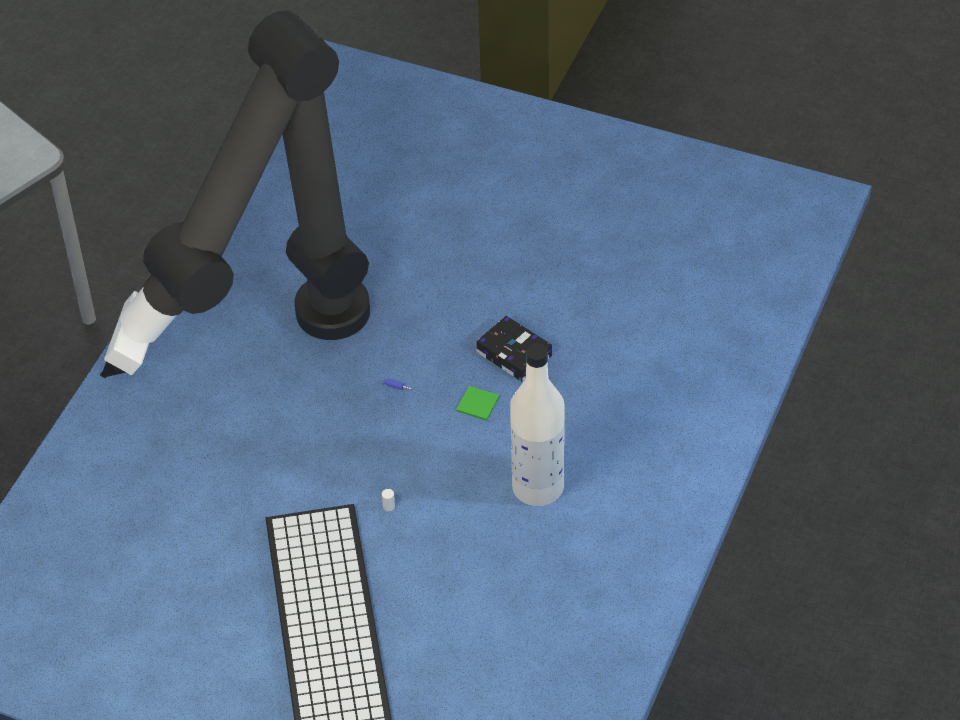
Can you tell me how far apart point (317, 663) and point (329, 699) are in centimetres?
6.1

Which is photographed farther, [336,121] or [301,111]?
[336,121]

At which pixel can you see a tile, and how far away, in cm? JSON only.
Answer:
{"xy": [477, 403], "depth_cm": 359.8}

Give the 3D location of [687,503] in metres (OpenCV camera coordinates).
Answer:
(0.301, 0.208, 3.473)

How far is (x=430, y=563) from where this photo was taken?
3.415 metres

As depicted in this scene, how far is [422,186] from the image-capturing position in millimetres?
3905

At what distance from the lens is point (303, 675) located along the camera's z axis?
327.7 centimetres

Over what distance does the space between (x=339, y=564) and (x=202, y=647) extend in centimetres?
22.7

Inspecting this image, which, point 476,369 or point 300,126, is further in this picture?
point 476,369

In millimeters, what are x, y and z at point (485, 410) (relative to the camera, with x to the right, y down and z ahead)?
(8, 76, 3589)

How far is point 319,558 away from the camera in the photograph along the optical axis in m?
3.404

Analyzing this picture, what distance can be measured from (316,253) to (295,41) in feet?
1.378

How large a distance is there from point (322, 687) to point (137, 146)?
87.57 inches

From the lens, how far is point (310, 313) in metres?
3.683

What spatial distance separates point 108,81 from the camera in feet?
17.578

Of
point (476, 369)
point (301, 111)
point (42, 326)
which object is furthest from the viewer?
point (42, 326)

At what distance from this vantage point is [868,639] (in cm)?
434.5

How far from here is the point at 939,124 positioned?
17.078 feet

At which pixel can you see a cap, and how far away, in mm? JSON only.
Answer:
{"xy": [388, 500], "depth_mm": 3457}
